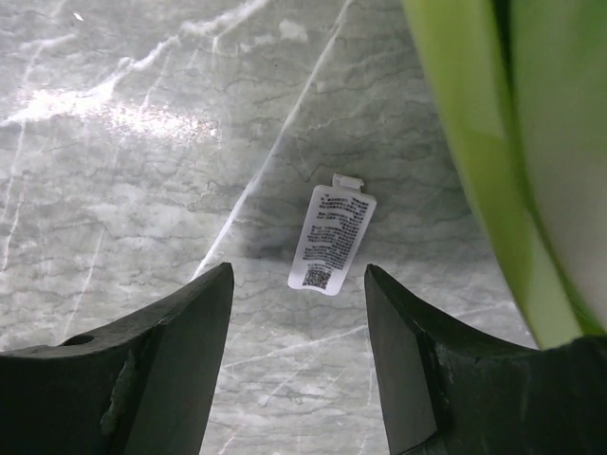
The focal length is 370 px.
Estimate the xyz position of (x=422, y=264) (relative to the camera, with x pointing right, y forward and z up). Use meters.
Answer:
(0.049, 0.164, -0.017)

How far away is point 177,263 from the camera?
16.4cm

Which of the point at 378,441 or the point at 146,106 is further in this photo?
the point at 378,441

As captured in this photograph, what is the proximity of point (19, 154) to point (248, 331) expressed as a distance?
0.122 m

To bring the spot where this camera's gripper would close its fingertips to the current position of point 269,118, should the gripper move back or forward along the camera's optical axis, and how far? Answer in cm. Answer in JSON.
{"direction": "back", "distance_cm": 2.0}

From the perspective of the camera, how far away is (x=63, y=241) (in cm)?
15.9

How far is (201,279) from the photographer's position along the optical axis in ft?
0.396

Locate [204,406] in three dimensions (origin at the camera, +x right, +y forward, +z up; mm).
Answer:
(-31, 110, -53)

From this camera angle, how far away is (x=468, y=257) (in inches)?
6.34

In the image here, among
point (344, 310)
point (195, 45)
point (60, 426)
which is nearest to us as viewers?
point (60, 426)

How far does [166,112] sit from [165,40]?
0.023 meters

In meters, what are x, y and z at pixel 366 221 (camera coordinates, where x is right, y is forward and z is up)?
(0.022, 0.150, 0.002)

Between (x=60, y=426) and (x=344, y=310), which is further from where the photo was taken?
(x=344, y=310)

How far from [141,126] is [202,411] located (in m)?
0.097

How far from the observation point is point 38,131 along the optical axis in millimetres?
133

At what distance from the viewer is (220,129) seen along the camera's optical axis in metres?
0.132

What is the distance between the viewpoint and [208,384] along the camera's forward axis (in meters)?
0.114

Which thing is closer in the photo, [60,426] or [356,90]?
[60,426]

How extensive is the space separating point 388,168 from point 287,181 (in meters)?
0.038

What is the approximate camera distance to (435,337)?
0.245 ft

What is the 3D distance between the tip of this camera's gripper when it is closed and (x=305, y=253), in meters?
0.013

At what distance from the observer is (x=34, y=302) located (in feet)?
0.584

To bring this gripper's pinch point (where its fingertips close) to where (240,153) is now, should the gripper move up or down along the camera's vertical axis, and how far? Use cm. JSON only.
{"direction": "up", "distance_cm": 4.5}

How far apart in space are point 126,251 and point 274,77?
3.89 inches

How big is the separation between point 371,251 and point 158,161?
0.092m

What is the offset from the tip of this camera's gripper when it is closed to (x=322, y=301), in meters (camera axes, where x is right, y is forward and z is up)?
(0.011, 0.027, -0.017)

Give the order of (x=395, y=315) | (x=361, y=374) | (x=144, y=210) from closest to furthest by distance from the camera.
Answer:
(x=395, y=315)
(x=144, y=210)
(x=361, y=374)
